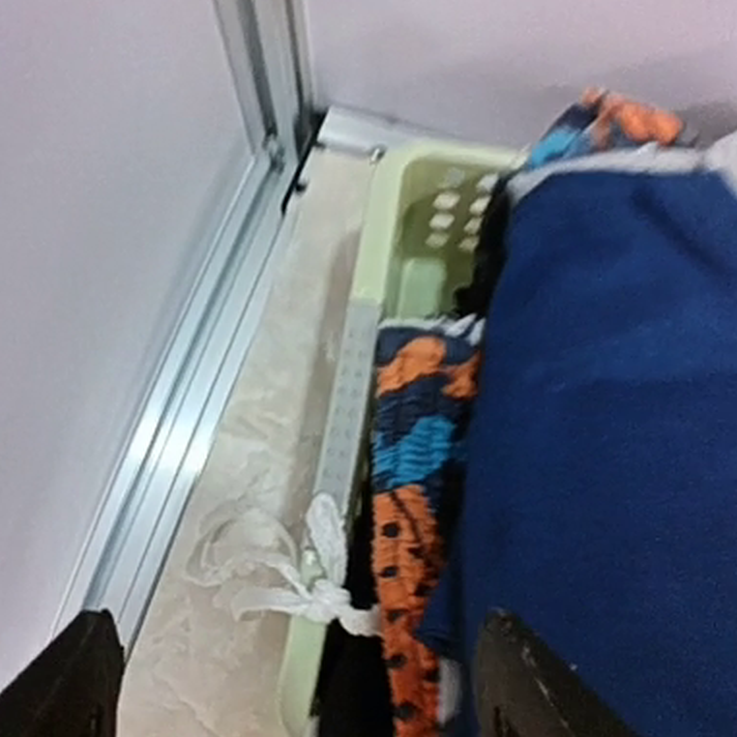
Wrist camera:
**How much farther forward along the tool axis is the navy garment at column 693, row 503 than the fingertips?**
0.038m

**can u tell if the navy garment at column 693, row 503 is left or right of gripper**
Right

